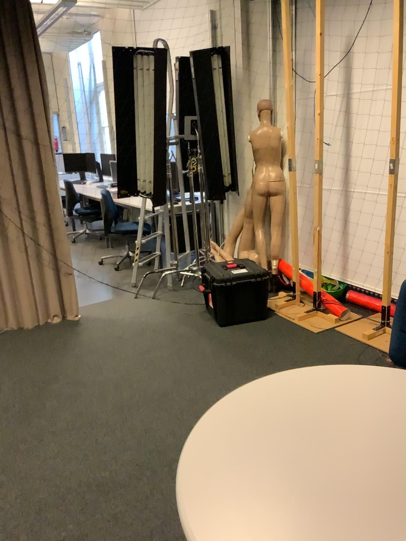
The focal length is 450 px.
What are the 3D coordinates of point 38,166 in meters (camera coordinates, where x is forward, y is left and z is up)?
(3.59, 1.31, 0.78)

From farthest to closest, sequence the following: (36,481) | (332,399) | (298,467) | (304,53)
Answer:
(304,53) → (36,481) → (332,399) → (298,467)

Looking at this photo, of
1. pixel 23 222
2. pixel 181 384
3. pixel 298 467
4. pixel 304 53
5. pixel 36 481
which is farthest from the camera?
pixel 23 222

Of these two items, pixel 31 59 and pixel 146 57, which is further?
pixel 146 57

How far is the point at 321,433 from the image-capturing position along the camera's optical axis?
1198 millimetres

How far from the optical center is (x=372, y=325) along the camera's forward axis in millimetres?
3469

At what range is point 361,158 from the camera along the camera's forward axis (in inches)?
138

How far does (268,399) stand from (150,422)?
1294 mm

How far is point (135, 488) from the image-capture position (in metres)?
2.02

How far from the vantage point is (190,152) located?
466cm

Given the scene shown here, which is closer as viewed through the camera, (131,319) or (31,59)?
(31,59)

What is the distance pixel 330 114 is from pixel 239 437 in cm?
310

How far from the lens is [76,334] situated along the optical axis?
12.1 feet

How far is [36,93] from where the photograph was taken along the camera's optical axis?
346 centimetres

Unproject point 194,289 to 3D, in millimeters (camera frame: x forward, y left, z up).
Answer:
(4586, 77, -254)

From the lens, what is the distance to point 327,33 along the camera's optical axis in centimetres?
355

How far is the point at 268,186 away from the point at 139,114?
1323 mm

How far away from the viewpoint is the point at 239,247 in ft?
14.9

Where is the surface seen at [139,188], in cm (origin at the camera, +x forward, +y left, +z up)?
(421, 58, 71)

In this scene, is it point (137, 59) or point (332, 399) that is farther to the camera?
point (137, 59)

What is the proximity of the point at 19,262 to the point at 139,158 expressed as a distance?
4.57ft

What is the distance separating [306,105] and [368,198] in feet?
2.84

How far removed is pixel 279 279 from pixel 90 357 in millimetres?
1866
